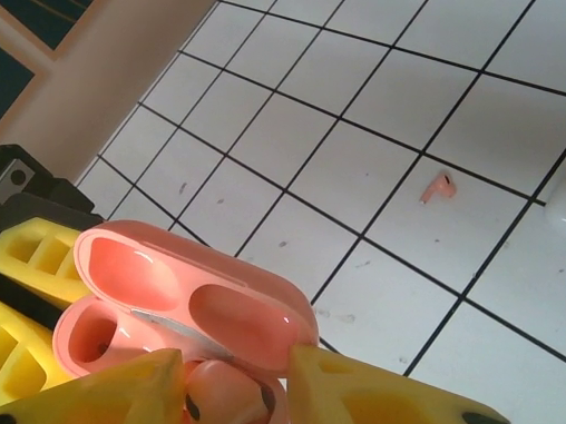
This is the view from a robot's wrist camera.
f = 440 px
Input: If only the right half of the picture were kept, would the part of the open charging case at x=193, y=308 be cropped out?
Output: Yes
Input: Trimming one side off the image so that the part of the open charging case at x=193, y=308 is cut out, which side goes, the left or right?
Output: Left
